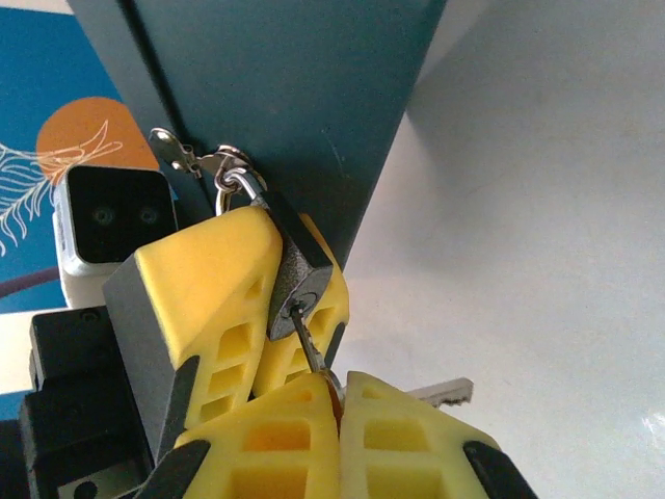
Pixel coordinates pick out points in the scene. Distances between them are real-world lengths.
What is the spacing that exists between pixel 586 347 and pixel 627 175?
60 millimetres

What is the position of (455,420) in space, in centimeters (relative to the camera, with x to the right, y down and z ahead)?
(2.2, 3.0, 7.1)

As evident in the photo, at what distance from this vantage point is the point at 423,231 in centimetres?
23.4

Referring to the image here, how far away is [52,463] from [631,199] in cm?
18.8

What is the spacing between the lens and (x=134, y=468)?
124 millimetres

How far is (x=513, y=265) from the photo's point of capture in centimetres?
17.2

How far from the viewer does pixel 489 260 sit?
7.28 inches

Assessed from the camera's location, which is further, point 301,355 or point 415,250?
point 415,250

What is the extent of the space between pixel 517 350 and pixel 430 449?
127mm

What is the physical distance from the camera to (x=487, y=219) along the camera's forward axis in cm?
18.5

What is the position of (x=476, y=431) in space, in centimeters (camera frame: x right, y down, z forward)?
(2.4, 3.0, 6.7)

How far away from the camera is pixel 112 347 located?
0.137 metres

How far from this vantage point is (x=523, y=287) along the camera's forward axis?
0.168 meters

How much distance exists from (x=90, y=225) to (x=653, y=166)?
191 millimetres

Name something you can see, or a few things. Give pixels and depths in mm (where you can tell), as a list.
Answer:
- metal hasp [192, 156]
- key [304, 335]: 102 mm
- dark tin box [291, 83]
- padlock [299, 283]: 96 mm

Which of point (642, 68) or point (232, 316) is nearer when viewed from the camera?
point (232, 316)

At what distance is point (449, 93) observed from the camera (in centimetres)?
20.3

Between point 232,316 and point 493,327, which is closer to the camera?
point 232,316
